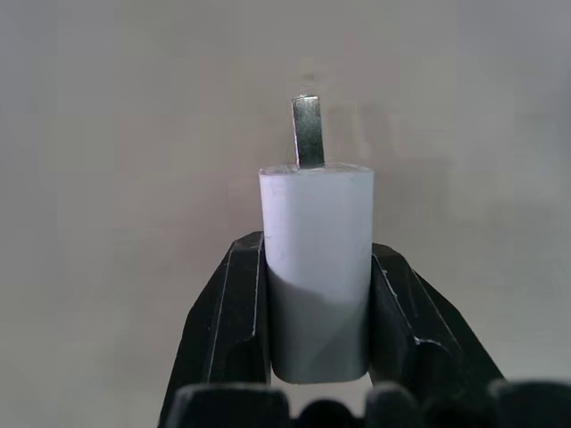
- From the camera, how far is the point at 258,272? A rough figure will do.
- About 71 mm.
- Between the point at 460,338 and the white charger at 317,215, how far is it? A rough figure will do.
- About 34 mm.
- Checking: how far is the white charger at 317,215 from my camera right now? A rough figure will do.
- About 68 mm.
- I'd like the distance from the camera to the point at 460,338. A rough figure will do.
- About 62 mm.
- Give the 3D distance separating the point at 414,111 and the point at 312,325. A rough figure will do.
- About 71 mm.
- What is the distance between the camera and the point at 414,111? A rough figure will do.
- About 105 mm.
